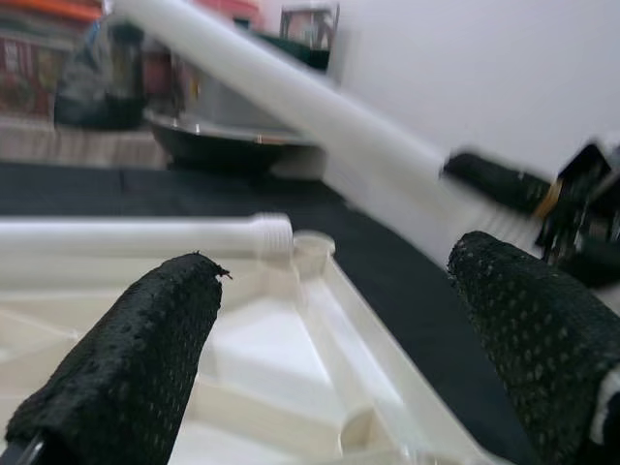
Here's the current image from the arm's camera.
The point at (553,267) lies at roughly 8 cm from the camera.
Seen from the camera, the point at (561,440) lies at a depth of 6 cm.
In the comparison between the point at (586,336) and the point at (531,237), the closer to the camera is the point at (586,336).
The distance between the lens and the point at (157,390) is 7 cm.
